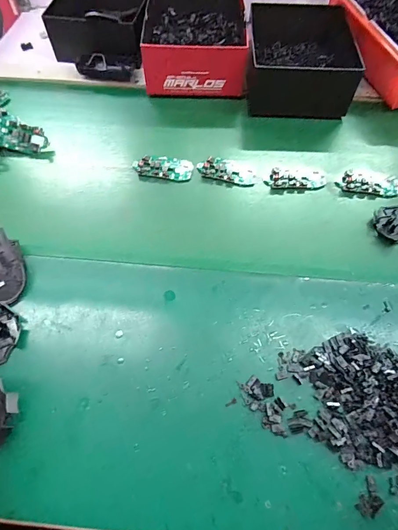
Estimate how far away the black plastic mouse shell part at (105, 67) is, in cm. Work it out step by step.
Edges: (75, 63), (134, 72)
Physical size: about 11.9 cm
Apparent size = sqrt((134 - 75)^2 + (72 - 63)^2) = 60 px
Focal length: about 340 px
Distance = focal length * physical size / apparent size = 340 * 11.9 / 60 = 67.4 cm
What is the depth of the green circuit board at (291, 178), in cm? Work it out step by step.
Edges: (263, 180), (326, 183)
Physical size: about 10.4 cm
Apparent size = sqrt((326 - 263)^2 + (183 - 180)^2) = 63 px
Distance = focal length * physical size / apparent size = 340 * 10.4 / 63 = 56.1 cm
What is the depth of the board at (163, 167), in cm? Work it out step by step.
Edges: (132, 163), (192, 173)
Physical size: about 10.2 cm
Apparent size = sqrt((192 - 132)^2 + (173 - 163)^2) = 61 px
Distance = focal length * physical size / apparent size = 340 * 10.2 / 61 = 56.9 cm
